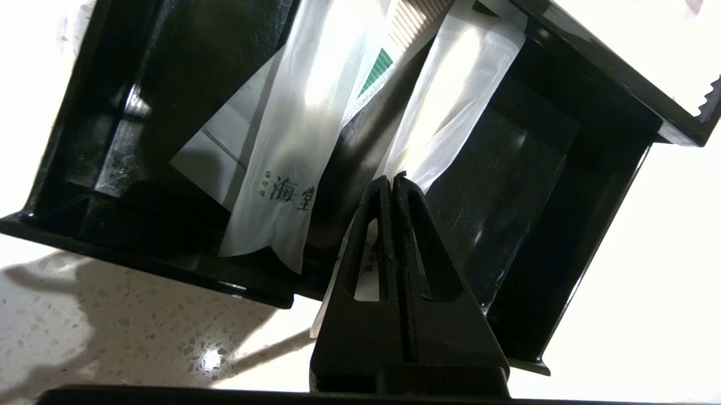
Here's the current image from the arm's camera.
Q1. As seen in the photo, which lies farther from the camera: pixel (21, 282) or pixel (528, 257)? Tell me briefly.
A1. Seen from the camera, of pixel (21, 282) and pixel (528, 257) the further one is pixel (528, 257).

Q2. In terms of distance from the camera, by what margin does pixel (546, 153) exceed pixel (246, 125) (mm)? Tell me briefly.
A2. Relative to pixel (246, 125), pixel (546, 153) is further back by 48 mm.

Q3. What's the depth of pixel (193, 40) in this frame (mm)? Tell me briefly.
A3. The range from the camera to pixel (193, 40) is 137 mm.

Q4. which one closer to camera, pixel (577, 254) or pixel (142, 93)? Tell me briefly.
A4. Checking pixel (577, 254) against pixel (142, 93), the one with less depth is pixel (142, 93).

